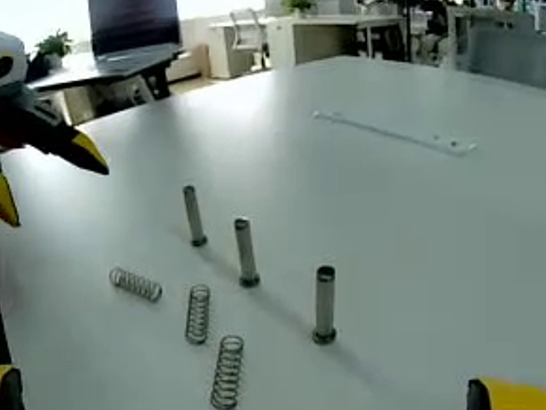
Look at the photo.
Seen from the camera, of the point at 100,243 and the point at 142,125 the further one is the point at 142,125.
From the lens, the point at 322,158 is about 53.3 cm away.
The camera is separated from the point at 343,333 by 26.6 cm.
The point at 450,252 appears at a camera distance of 33.3 cm.
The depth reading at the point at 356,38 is 412.8 cm.
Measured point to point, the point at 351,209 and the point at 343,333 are 17.3 cm apart.
